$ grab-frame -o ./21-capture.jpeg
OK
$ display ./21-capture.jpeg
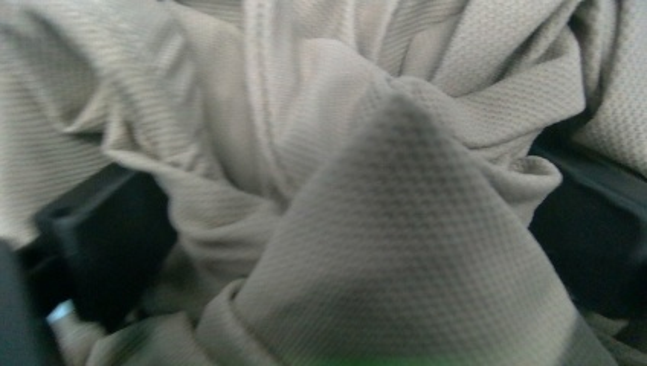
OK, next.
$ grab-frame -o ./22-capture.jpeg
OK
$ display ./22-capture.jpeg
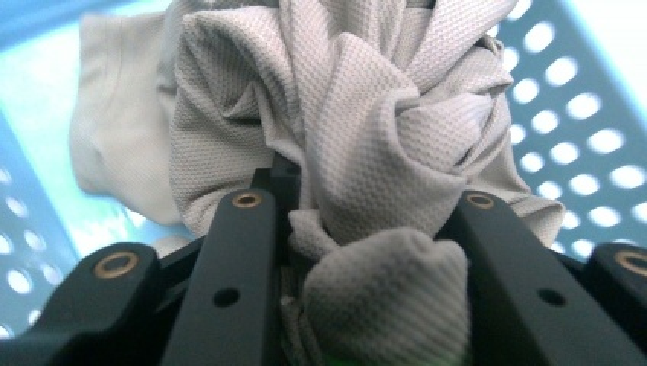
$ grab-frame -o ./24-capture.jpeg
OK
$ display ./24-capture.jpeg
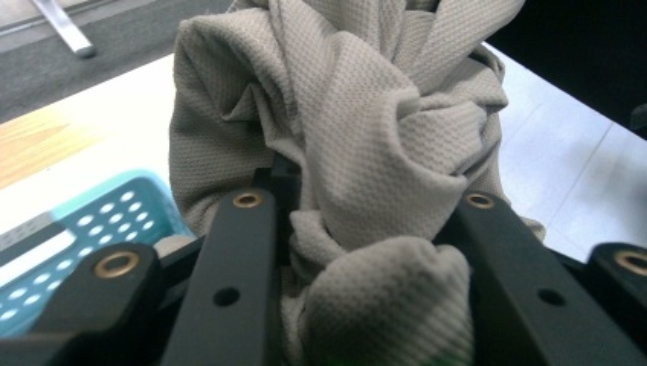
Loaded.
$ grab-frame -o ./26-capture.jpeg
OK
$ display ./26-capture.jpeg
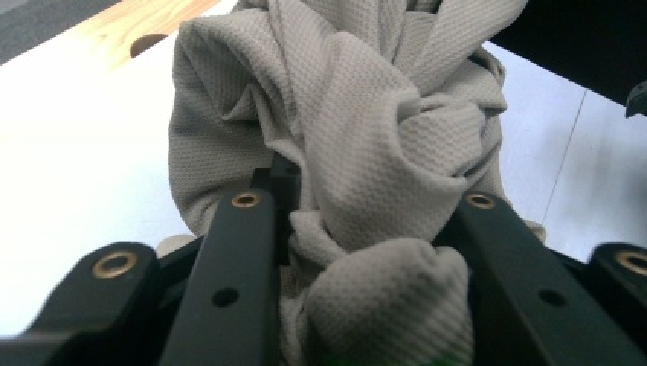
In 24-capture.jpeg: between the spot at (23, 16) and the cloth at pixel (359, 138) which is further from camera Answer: Looks like the spot at (23, 16).
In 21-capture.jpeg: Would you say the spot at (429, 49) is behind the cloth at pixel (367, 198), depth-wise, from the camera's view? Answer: Yes.
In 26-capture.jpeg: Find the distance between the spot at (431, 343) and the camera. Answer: The camera is 5.8 cm from the spot at (431, 343).
